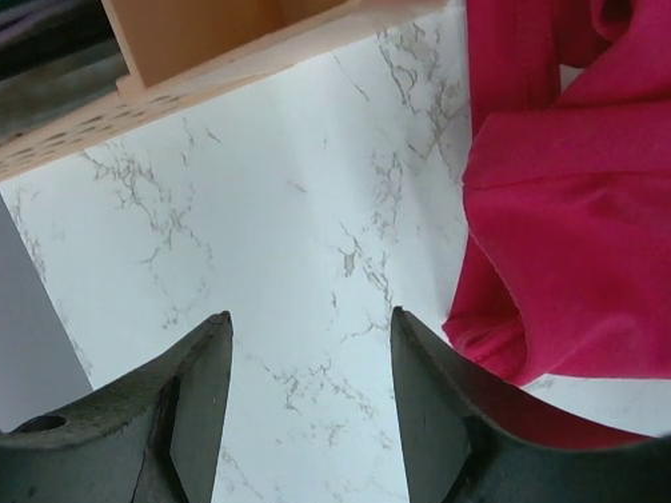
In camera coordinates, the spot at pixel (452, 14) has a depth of 0.177 m.
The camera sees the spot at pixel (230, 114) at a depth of 0.225 m.
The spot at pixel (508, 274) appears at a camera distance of 0.167 m.
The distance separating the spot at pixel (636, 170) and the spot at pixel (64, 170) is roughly 0.267 m.
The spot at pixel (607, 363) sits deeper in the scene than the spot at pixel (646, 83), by 0.031 m.
